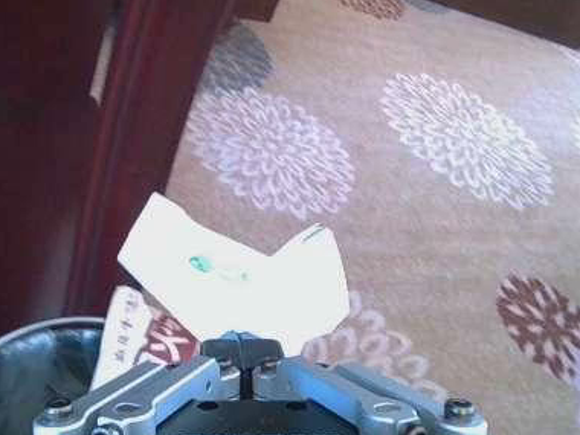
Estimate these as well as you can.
**Quick sanity check: point <261, 119> more than 160 centimeters out from the camera?**
No.

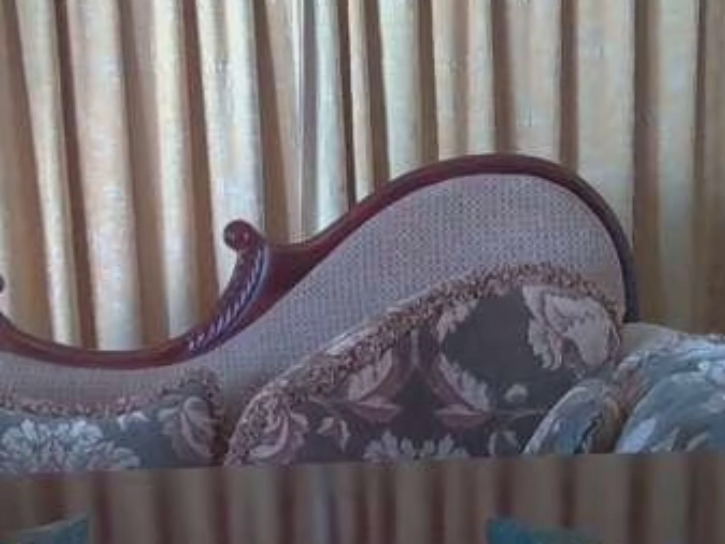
**Quick sanity check: point <356, 54> more than 390 centimeters out from the camera?**
No.

